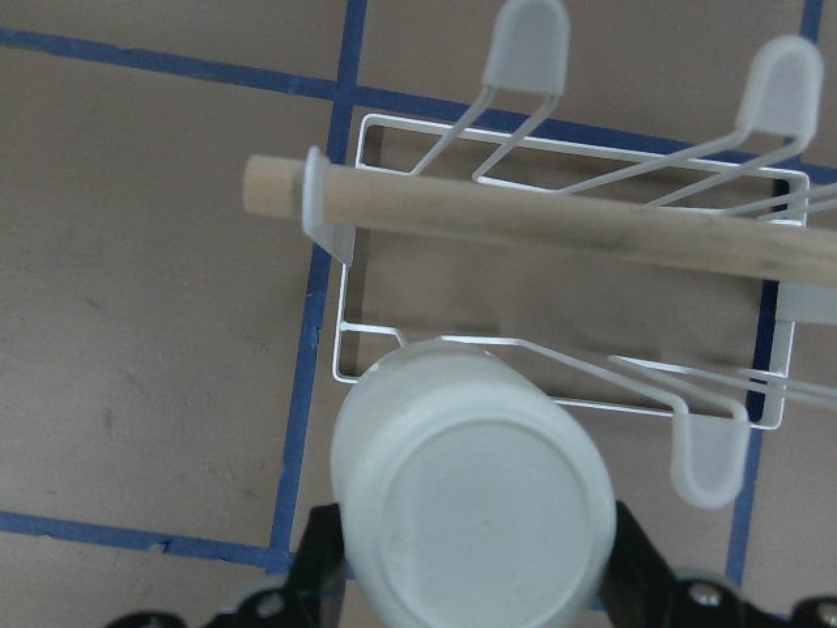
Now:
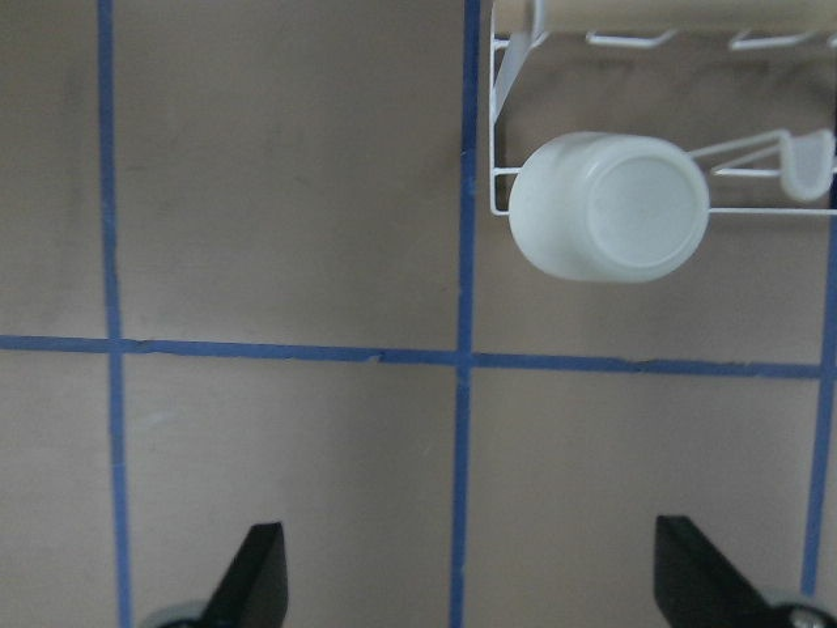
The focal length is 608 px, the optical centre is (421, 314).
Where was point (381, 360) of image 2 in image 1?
[166, 551]
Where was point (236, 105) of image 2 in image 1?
[17, 195]
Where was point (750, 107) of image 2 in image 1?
[660, 289]
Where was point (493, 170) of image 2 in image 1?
[341, 326]
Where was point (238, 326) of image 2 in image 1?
out of view
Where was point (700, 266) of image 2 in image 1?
hidden
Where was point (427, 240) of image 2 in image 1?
[247, 399]
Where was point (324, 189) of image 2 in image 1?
[121, 317]
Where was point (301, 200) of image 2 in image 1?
[87, 329]
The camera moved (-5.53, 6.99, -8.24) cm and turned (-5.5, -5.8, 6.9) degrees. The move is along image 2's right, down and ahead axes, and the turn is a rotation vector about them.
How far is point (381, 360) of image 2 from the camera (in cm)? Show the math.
Same point in image 1: (166, 551)
Lens distortion: small
Corrected for the turn = (166, 551) rotated by (5.5, 5.8, -6.9) degrees = (267, 503)
Shift in y = 503 - 360 = 143 px
Pixels from centre = 503 - 314 = 189 px
Depth = (focal length · move down - pixels from centre · move ahead) / shift = (608 · 6.99 - 189 · (-8.24)) / 143 = (4249.92 - (-1557.36)) / 143 = 5807.28 / 143 = 40.6 cm
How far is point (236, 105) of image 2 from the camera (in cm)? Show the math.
Same point in image 1: (17, 195)
Lens distortion: small
Corrected for the turn = (17, 195) rotated by (5.5, 5.8, -6.9) degrees = (80, 187)
Shift in x = 80 - 236 = -156 px
Pixels from centre = 80 - 421 = -341 px
Depth = (focal length · move right - pixels from centre · move ahead) / shift = (608 · (-5.53) - (-341) · (-8.24)) / (-156) = (-3362.24 - 2809.84) / (-156) = -6172.08 / (-156) = 39.6 cm
